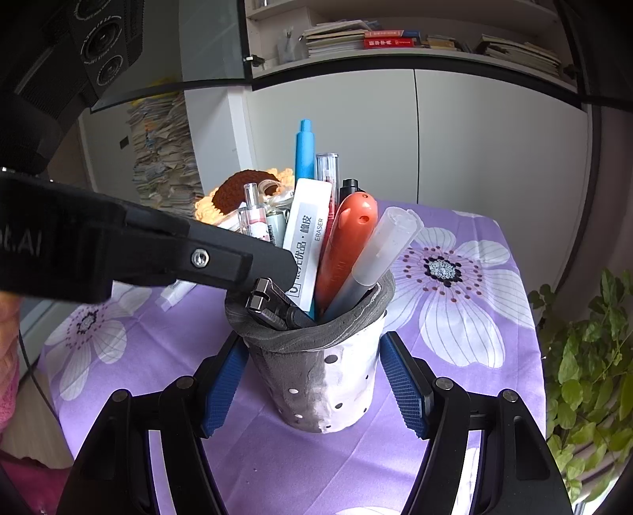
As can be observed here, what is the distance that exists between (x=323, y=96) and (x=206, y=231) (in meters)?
0.670

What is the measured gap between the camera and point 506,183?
45.7 cm

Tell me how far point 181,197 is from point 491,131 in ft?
4.320

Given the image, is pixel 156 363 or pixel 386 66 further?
pixel 386 66

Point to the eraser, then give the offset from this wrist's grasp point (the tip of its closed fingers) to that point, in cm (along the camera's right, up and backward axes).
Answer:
[309, 241], offset (-0.3, 4.8, 3.2)

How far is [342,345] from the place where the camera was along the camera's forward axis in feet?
0.263

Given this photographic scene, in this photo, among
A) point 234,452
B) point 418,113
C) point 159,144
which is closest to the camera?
point 234,452

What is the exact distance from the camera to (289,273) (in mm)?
91

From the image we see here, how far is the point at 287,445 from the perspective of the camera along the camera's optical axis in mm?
124

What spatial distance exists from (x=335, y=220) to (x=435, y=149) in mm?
599

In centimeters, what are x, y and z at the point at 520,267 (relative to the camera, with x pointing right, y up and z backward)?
(62.3, 1.1, -54.9)

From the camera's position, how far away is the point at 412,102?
0.461 meters

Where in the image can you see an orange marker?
(347, 237)

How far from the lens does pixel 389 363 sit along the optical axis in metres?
0.101

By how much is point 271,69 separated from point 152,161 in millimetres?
921

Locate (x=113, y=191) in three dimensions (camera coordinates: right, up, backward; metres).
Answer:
(-2.363, 0.940, -2.037)

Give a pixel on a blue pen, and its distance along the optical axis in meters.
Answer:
[305, 150], 0.116 meters

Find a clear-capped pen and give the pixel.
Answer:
(387, 245)

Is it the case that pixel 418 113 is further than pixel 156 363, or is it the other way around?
pixel 418 113

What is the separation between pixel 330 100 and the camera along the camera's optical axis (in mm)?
542

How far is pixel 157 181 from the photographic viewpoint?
1.125 meters
